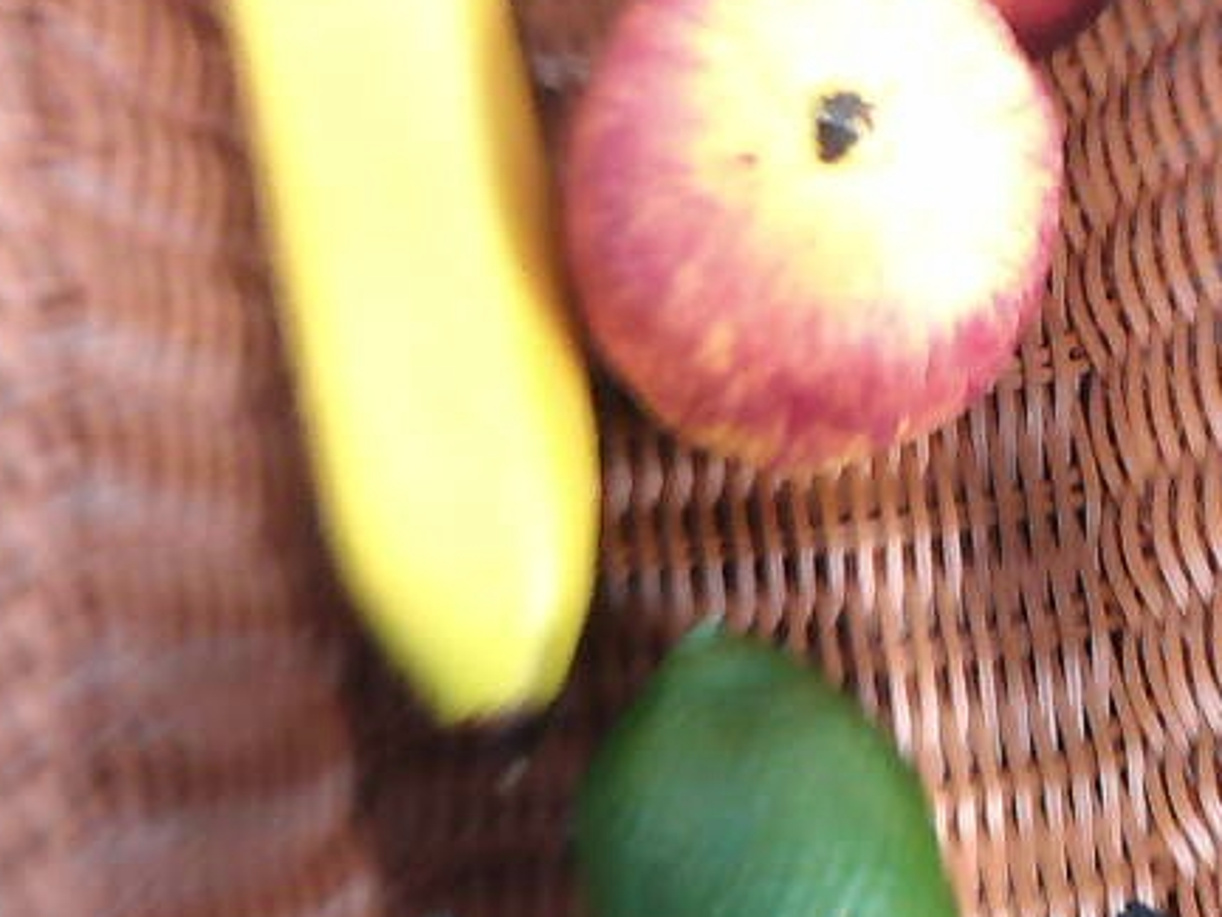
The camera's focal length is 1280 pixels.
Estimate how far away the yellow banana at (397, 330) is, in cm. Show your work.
True span ≈ 3.8 cm
Edge pixels: (295, 350), (563, 299)
Apparent span = sqrt((563 - 295)^2 + (350 - 299)^2) = 273 px
Depth = focal length * true span / apparent span = 1280 * 3.8 / 273 = 17.8 cm
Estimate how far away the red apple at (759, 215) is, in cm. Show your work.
True span ≈ 6.7 cm
Edge pixels: (568, 215), (1056, 215)
Apparent span = 1056 - 568 = 488 px
Depth = focal length * true span / apparent span = 1280 * 6.7 / 488 = 17.6 cm
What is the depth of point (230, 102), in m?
0.200
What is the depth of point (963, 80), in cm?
16.3
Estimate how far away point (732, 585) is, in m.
0.222
